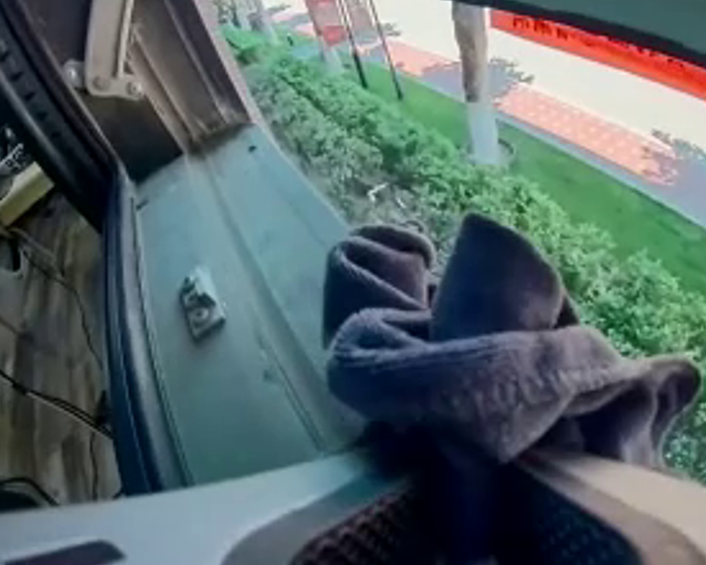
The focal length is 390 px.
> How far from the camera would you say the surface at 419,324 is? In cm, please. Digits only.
10.4
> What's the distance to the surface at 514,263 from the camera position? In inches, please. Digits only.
3.6
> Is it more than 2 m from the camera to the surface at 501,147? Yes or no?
Yes
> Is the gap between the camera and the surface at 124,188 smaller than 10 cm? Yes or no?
No
